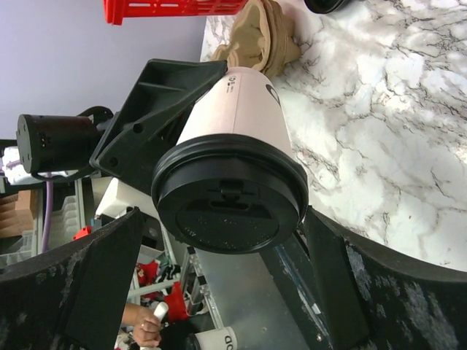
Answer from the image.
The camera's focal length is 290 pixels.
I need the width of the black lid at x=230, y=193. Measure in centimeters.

8.2 cm

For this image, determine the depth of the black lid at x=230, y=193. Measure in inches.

5.4 in

